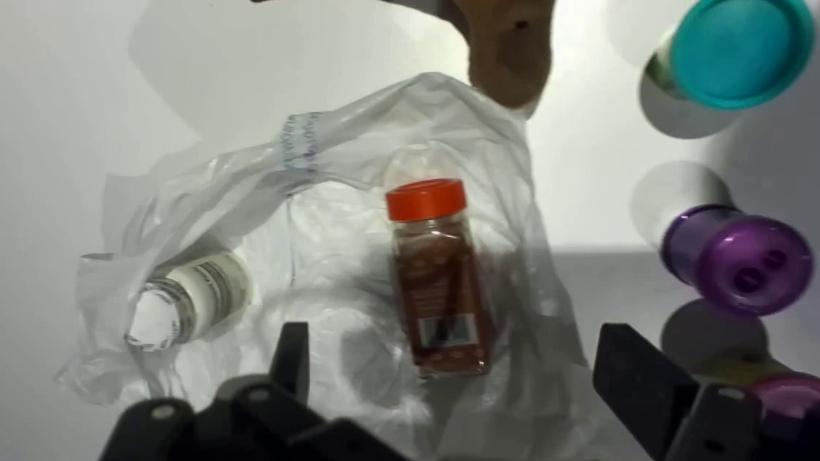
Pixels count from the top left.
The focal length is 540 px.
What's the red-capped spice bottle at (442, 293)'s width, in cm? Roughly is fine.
4 cm.
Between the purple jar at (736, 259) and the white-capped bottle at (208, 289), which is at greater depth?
The white-capped bottle.
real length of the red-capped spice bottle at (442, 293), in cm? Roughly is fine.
11 cm.
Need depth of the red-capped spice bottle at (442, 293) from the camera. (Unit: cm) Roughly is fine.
29 cm.
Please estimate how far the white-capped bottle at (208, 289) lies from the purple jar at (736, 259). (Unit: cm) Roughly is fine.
26 cm.
